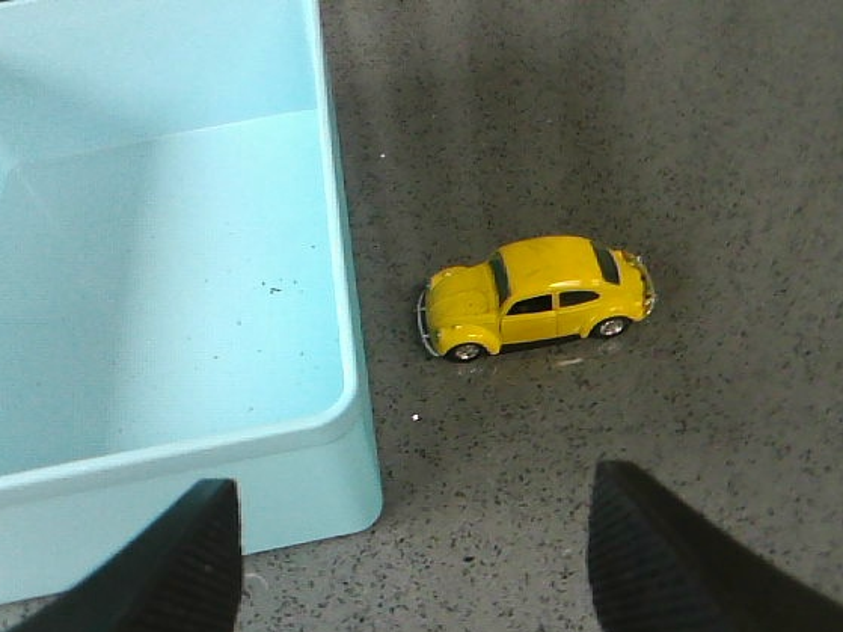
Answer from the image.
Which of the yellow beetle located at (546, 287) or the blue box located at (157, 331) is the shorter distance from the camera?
The nearer one is the yellow beetle.
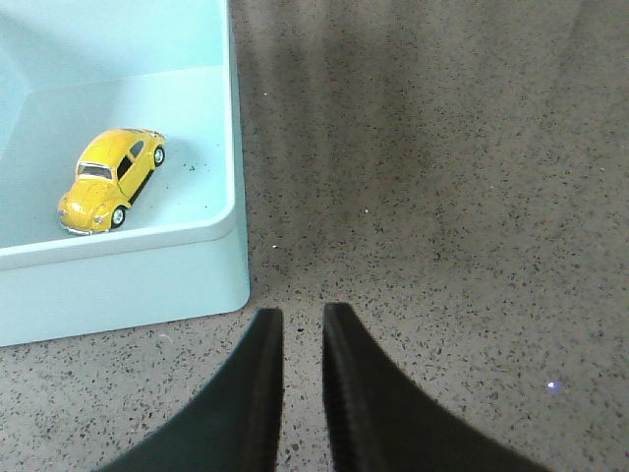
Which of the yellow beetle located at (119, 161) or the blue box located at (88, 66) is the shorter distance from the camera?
The nearer one is the yellow beetle.
